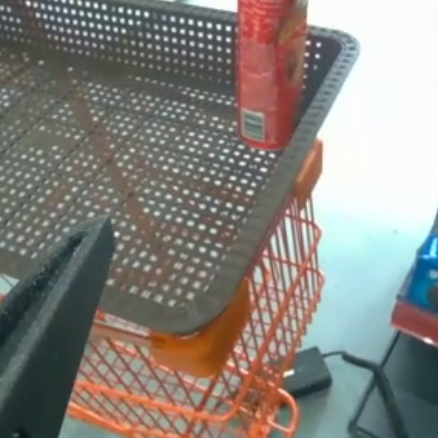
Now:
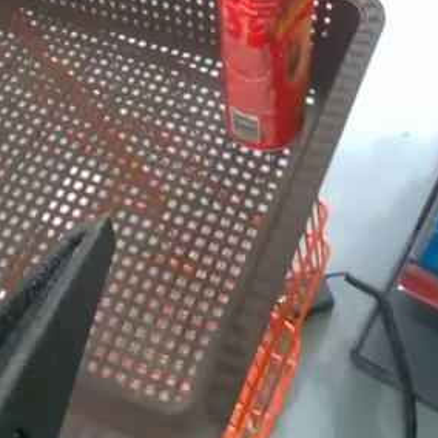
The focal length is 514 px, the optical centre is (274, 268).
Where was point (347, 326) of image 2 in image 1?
[345, 401]
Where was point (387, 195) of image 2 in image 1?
[379, 282]
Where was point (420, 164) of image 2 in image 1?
[408, 256]
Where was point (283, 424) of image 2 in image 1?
out of view
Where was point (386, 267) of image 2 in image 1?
[381, 346]
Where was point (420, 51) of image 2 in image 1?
[402, 165]
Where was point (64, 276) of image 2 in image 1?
on the gripper
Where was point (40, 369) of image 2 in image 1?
on the gripper
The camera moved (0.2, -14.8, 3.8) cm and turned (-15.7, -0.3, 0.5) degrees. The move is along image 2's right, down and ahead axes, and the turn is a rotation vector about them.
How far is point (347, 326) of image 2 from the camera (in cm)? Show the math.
Same point in image 1: (345, 401)
Lens distortion: small
Without the rotation = (345, 401) rotated by (15.7, 0.3, -0.5) degrees = (346, 257)
Parallax in y = 257 - 326 = -69 px
Pixels from centre = 257 - 268 = -11 px
Depth = (focal length × move down - pixels from centre × move ahead) / parallax = (514 × (-14.8) - (-11) × 3.8) / (-69) = (-7607.2 - (-41.8)) / (-69) = -7565.4 / (-69) = 109.6 cm
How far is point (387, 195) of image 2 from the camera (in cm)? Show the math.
Same point in image 1: (379, 282)
Lens distortion: small
Without the rotation = (379, 282) rotated by (15.7, 0.3, -0.5) degrees = (385, 137)
Parallax in y = 137 - 195 = -58 px
Pixels from centre = 137 - 268 = -131 px
Depth = (focal length × move down - pixels from centre × move ahead) / parallax = (514 × (-14.8) - (-131) × 3.8) / (-58) = (-7607.2 - (-497.8)) / (-58) = -7109.4 / (-58) = 122.6 cm
